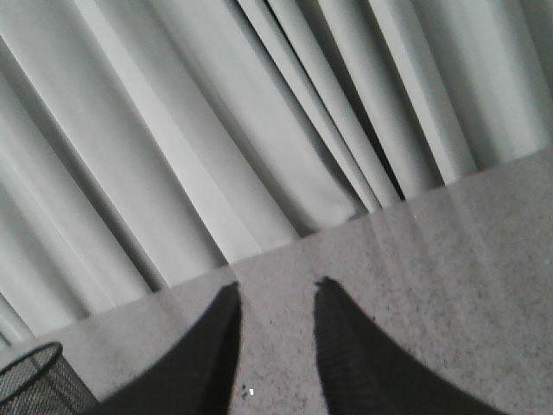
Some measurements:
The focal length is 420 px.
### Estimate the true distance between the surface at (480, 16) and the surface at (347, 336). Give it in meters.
0.555m

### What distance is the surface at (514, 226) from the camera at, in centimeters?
42.9cm

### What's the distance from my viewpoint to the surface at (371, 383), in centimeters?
6.7cm

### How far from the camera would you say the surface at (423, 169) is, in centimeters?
60.4cm

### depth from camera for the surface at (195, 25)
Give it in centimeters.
61.2cm

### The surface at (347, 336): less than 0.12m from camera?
Yes

